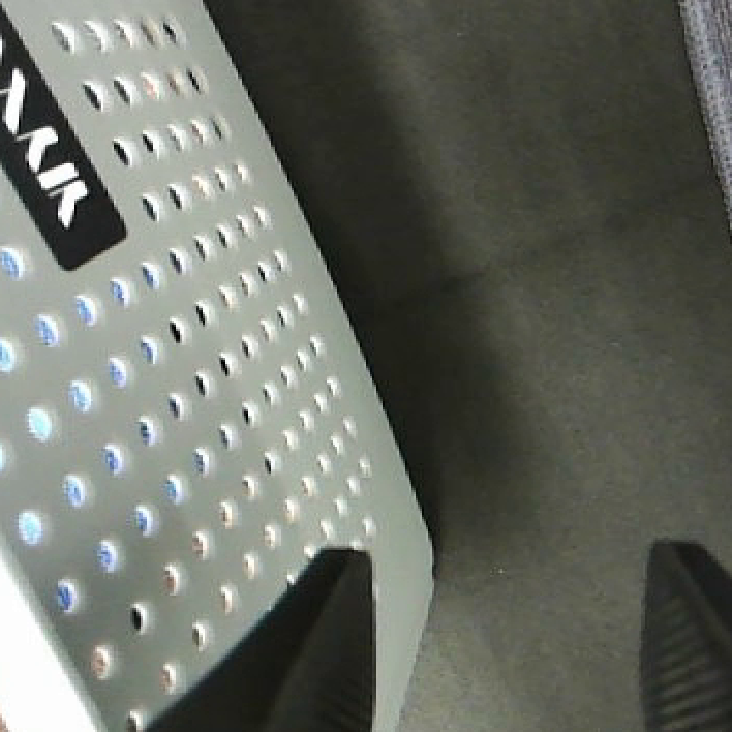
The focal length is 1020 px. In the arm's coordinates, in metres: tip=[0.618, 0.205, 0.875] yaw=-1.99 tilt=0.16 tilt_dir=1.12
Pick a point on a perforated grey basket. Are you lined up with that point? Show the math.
Perforated grey basket: at (114, 416)
Spot straight below the gripper: (583, 281)
Offset right in the image ≈ -0.060 m
Offset up in the image ≈ 0.010 m (measured parallel to the ground, though from here the point appears below the landing spot)
Image right, in the arm's axes = (cos(yaw), sin(yaw)) = (cos(-1.99), sin(-1.99)) = (-0.407, -0.913)
Image up, in the arm's axes = (-sin(yaw), cos(yaw)) = (0.913, -0.407)
Move = offset right × image right + offset up × image up = -0.060 × (-0.407, -0.913) + 0.010 × (0.913, -0.407) = (0.034, 0.051) m
Target = tip + move = (0.618, 0.205) + (0.034, 0.051) = (0.652, 0.256) m
Distance to move = √(0.034² + 0.051²) = 0.061 m
Lined up (within 0.02 m)? 0.061 ≥ 0.02, so no
